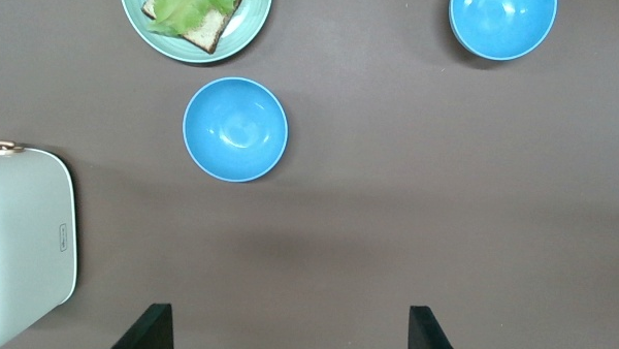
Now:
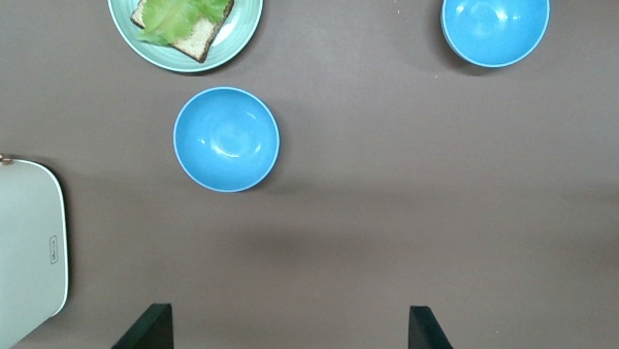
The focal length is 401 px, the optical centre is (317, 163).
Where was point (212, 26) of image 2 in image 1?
[221, 17]
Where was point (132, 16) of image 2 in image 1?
[143, 6]
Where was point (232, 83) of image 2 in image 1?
[241, 73]
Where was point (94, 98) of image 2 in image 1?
[104, 88]
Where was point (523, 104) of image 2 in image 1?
[530, 98]
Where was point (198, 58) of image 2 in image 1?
[208, 49]
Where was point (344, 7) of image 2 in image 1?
[352, 0]
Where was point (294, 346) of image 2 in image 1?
[299, 337]
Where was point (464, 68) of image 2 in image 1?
[471, 61]
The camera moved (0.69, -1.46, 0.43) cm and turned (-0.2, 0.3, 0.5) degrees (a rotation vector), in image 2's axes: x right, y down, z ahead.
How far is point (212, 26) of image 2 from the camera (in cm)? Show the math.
In image 1: (221, 17)
Lens distortion: small
With the camera's turn undone = (221, 17) rotated by (0.2, -0.3, -0.5) degrees = (217, 16)
Parallax in y = 16 - 26 = -10 px
Pixels from centre = 16 - 163 = -147 px
Depth = (focal length × move down - pixels from centre × move ahead) / parallax = (401 × (-1.46) - (-147) × 0.43) / (-10) = (-585.46 - (-63.21)) / (-10) = -522.25 / (-10) = 52.2 cm
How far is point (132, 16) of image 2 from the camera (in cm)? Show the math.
In image 1: (143, 6)
Lens distortion: small
With the camera's turn undone = (143, 6) rotated by (0.2, -0.3, -0.5) degrees = (139, 6)
Parallax in y = 6 - 16 = -10 px
Pixels from centre = 6 - 163 = -157 px
Depth = (focal length × move down - pixels from centre × move ahead) / parallax = (401 × (-1.46) - (-157) × 0.43) / (-10) = (-585.46 - (-67.51)) / (-10) = -517.95 / (-10) = 51.8 cm
